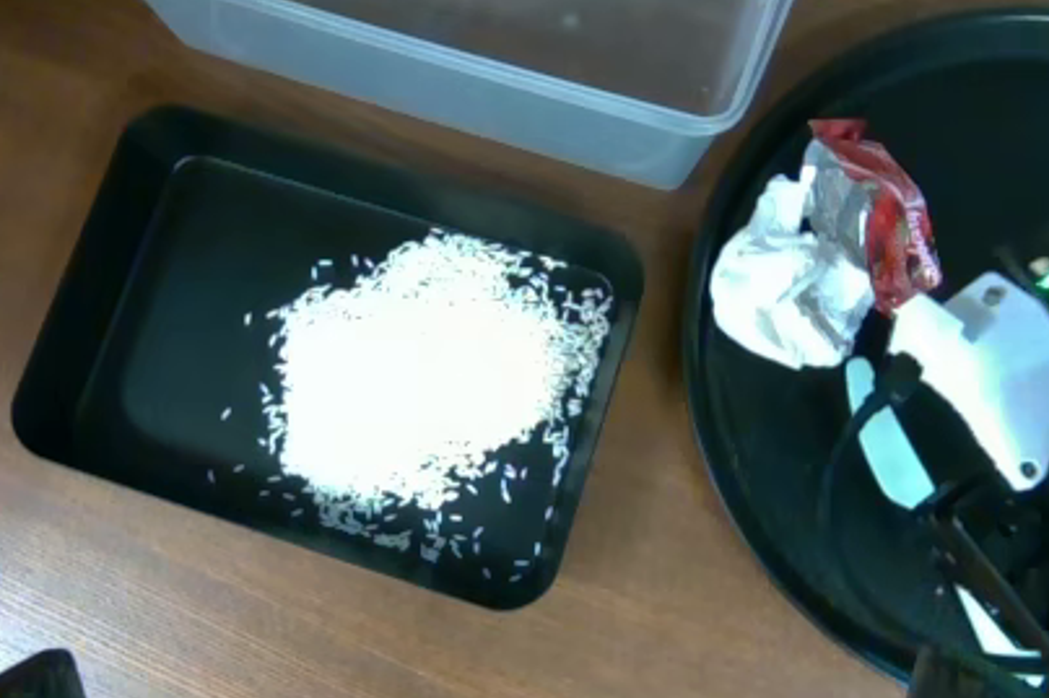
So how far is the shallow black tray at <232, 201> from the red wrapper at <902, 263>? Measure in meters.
0.340 meters.
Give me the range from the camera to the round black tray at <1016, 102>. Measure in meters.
0.448 meters.
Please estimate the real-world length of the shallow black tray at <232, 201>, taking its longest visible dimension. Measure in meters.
0.273 meters.
